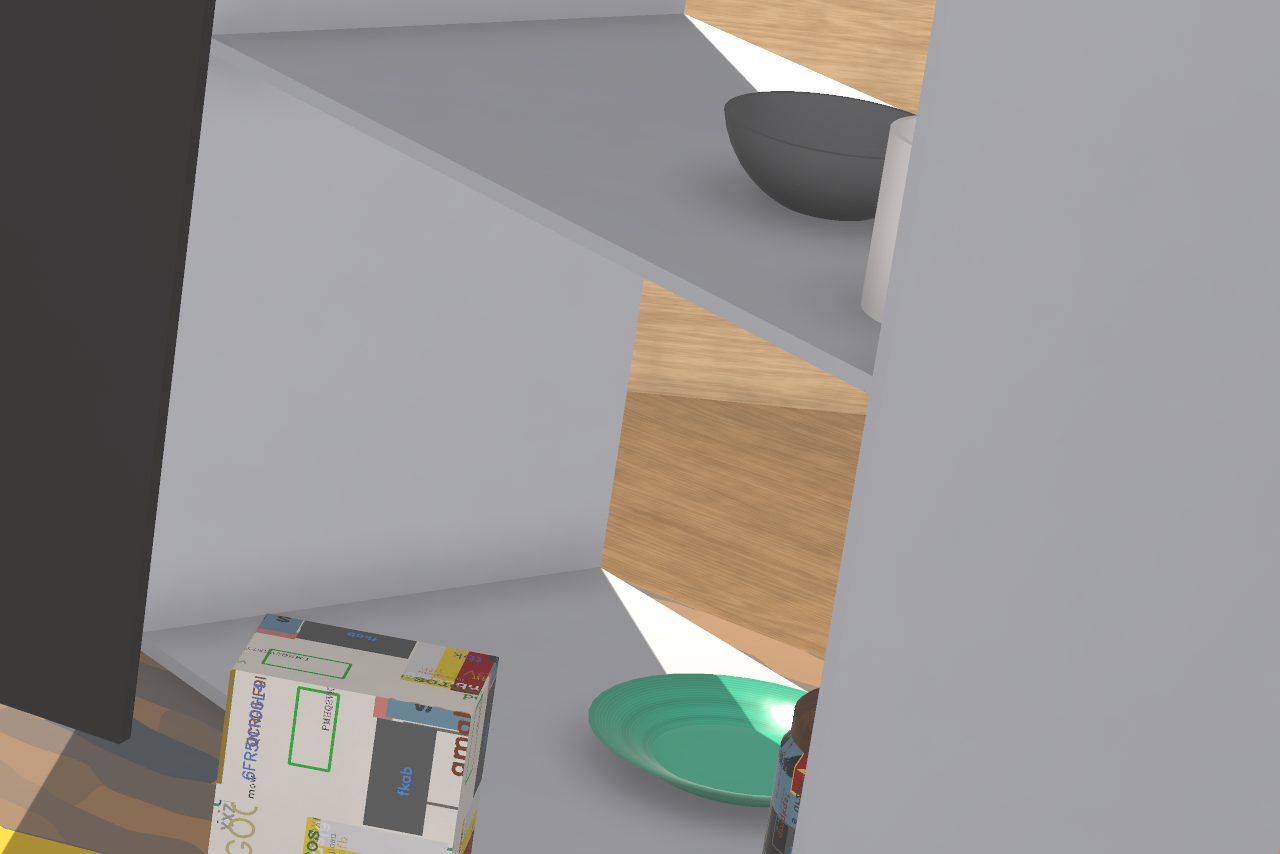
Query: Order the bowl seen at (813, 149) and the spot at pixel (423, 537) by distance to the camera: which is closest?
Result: the bowl seen at (813, 149)
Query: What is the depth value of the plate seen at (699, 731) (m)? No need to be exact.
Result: 2.2m
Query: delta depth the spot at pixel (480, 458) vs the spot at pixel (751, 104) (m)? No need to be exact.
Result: 0.3m
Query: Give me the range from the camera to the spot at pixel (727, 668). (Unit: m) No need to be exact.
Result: 2.3m
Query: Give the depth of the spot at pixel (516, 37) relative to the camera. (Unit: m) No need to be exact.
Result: 2.2m
